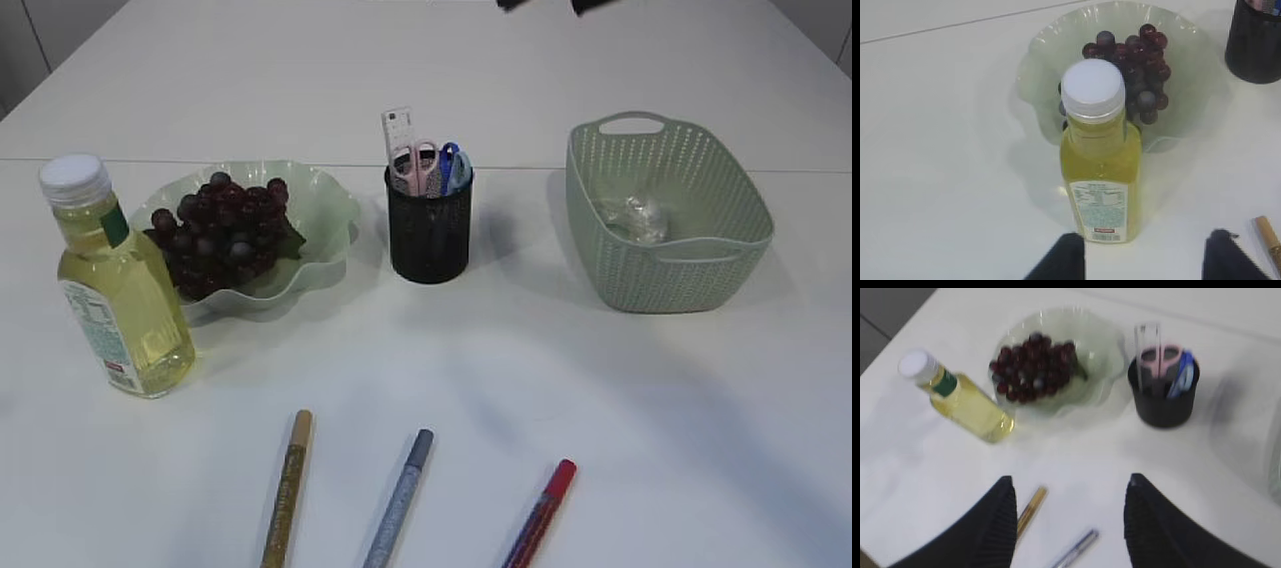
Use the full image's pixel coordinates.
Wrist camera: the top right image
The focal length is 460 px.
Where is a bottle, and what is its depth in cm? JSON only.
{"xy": [1100, 164], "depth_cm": 32.7}
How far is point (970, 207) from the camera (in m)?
0.463
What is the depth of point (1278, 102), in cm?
53.8
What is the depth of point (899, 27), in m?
0.609
